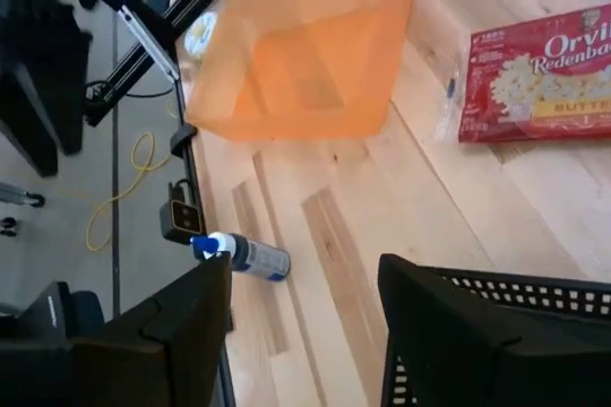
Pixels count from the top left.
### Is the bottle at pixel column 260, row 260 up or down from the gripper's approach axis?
Go down.

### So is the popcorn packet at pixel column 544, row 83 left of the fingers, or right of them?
Should be right.

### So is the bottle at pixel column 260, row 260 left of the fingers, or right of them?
Should be left.

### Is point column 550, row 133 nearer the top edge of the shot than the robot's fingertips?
Yes.

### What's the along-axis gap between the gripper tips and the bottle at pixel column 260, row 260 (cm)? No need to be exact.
It's 22 centimeters.

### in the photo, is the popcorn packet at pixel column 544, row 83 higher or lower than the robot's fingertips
In the photo, the popcorn packet at pixel column 544, row 83 appears higher than the robot's fingertips.

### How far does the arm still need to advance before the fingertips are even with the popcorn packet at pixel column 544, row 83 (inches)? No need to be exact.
Roughly 8 inches.

